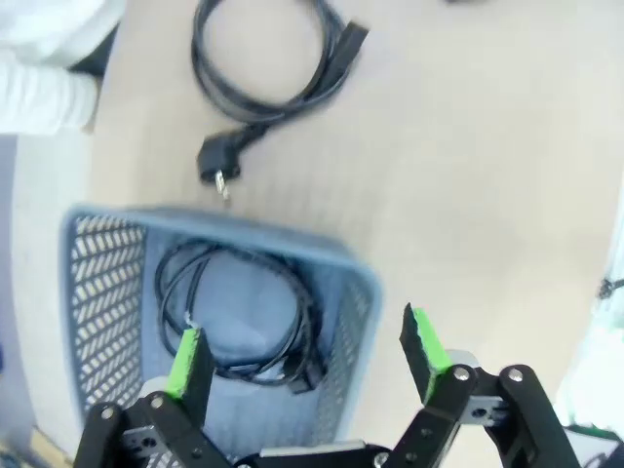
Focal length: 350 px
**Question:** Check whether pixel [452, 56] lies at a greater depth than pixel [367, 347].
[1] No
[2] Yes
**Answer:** 2

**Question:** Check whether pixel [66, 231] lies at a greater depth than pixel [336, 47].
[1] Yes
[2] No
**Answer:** 2

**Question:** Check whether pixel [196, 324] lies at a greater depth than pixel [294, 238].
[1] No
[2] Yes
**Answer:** 2

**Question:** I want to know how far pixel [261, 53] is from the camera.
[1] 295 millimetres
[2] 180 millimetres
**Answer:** 1

